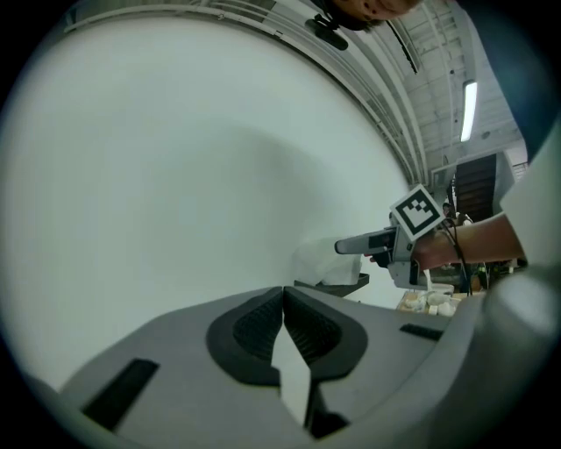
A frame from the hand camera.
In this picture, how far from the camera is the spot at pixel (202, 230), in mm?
190 mm
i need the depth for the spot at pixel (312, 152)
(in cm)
36.8 cm
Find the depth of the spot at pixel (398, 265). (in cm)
16.9 cm
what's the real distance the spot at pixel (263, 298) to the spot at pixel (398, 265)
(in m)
0.220 m
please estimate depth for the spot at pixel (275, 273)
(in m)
0.247 m
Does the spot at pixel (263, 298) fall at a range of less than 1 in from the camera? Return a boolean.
false
